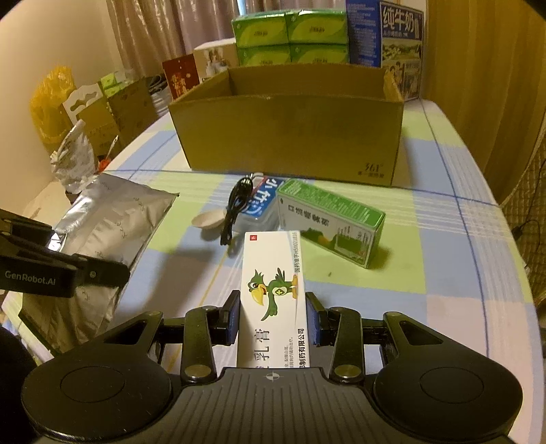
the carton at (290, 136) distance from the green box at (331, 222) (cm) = 14.7
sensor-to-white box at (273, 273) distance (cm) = 14.1
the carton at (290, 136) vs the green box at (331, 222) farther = carton
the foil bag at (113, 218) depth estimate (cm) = 18.3
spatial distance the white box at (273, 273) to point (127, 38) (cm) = 215.9
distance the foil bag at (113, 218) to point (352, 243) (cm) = 22.1
